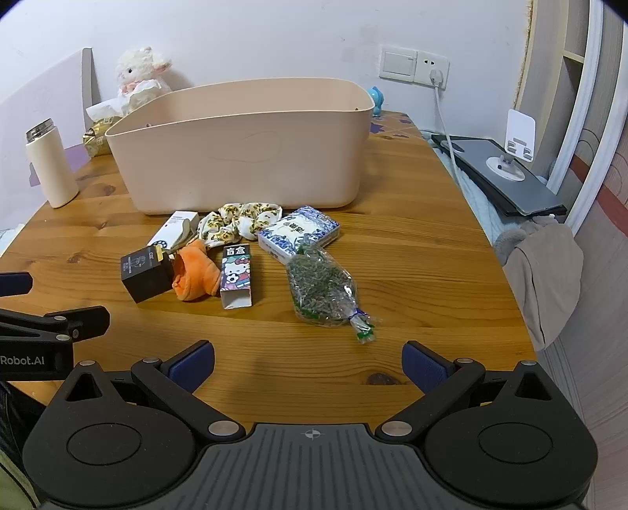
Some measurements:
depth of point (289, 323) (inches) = 8.8
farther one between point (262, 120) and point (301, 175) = point (301, 175)
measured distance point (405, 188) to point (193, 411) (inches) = 14.6
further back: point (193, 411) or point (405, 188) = point (405, 188)
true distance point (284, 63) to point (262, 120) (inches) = 19.8
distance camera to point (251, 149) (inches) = 9.9
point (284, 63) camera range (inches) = 22.3
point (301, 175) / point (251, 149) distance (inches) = 2.2
